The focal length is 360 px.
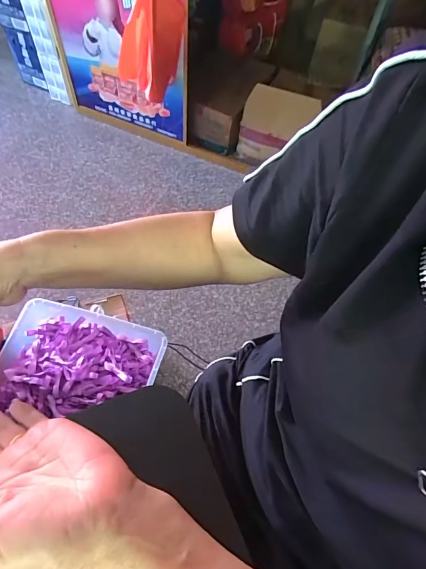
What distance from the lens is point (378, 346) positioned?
228 mm

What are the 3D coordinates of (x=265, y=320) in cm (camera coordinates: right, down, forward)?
(16.3, 11.9, 119.2)

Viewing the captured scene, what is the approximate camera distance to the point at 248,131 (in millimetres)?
1470

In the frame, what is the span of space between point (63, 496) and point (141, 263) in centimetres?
22.2

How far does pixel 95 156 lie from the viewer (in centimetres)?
156.5

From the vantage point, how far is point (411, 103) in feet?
0.605

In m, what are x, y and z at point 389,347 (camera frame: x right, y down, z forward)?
(0.101, 0.038, 0.222)

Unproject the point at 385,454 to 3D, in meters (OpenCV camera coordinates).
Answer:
(0.107, 0.108, 0.236)

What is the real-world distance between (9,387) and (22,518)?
53.5 centimetres

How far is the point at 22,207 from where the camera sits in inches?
54.90

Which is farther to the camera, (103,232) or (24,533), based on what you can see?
(103,232)

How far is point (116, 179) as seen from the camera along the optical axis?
1.492m

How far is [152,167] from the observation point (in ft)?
5.116

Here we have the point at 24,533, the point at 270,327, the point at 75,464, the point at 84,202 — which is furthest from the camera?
the point at 84,202

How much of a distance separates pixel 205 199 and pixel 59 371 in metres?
1.020

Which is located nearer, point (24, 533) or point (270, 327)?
point (24, 533)

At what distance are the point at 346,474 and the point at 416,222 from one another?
180 mm

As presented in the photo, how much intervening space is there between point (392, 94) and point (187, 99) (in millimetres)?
1546

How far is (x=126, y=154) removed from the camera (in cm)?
159.8

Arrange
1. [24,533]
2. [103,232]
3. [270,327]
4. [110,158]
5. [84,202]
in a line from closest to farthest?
[24,533]
[103,232]
[270,327]
[84,202]
[110,158]

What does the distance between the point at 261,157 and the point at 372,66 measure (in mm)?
601

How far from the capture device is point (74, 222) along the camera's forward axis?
4.456ft

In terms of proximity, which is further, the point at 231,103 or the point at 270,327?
the point at 231,103
